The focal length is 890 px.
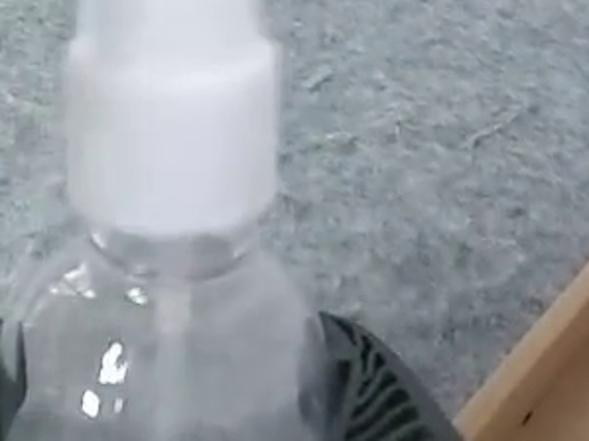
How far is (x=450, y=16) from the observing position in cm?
41.5

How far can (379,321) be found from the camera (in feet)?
0.997

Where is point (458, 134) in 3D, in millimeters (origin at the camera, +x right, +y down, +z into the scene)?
(65, -35, 366)

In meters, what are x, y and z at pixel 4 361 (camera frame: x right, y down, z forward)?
(-0.039, 0.019, 0.119)

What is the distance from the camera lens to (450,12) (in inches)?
16.39

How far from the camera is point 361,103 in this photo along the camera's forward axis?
37.3 centimetres

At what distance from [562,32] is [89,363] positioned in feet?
1.124

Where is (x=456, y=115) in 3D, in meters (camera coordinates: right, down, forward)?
(0.066, -0.044, 0.374)

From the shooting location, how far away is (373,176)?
1.141 ft

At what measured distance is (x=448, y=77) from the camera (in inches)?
15.31

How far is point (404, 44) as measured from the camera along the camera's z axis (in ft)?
1.316

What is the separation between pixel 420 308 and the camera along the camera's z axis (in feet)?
1.011

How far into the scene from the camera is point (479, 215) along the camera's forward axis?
0.336 m
